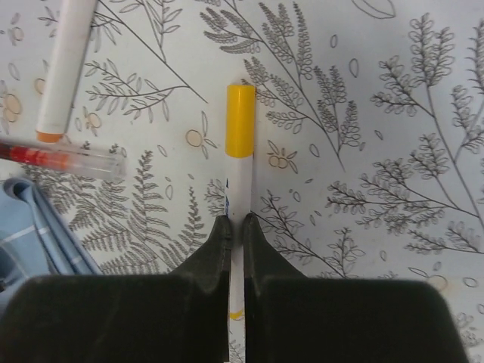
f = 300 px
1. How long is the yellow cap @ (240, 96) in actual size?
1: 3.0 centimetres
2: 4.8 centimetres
1
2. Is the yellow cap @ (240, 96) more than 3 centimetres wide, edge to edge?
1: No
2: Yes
1
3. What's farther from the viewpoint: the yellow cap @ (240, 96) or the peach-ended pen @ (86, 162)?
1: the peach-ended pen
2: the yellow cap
1
